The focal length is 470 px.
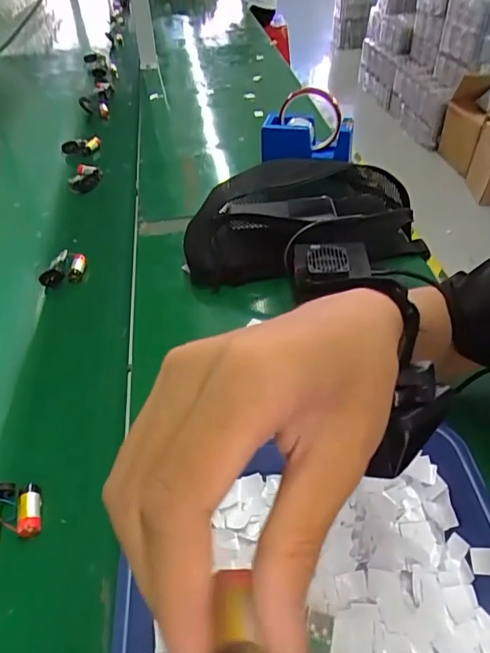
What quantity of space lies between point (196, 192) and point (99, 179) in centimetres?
15.6

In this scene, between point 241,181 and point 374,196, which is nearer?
point 241,181

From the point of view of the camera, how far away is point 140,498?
12.1 cm

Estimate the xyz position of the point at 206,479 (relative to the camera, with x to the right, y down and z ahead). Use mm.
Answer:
(-10, 38, 115)

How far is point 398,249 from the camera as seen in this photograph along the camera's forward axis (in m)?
0.555

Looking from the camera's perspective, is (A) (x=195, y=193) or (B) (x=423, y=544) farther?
(A) (x=195, y=193)

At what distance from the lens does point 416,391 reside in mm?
205

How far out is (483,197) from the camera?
6.797ft

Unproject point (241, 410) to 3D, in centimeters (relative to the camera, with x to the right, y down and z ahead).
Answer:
(-0.1, 2.2, 12.0)

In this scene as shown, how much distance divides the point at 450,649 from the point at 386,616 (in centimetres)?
3.8

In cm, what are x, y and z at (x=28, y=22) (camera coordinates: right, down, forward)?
(-68.8, -96.8, 148.3)

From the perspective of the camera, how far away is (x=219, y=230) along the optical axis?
0.514m

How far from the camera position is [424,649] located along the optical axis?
0.893 feet

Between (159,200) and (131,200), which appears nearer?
(131,200)

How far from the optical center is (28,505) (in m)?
0.358

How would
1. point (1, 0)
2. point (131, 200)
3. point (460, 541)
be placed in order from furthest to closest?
point (1, 0) → point (131, 200) → point (460, 541)

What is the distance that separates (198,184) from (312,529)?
0.702 meters

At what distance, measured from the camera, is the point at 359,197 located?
2.174ft

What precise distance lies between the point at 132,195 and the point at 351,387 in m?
0.636

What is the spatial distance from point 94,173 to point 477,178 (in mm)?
1899

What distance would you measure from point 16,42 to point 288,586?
190.0 cm

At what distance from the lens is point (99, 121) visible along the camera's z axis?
0.906 m

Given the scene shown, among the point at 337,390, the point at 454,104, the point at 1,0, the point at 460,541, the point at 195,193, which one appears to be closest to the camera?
the point at 337,390
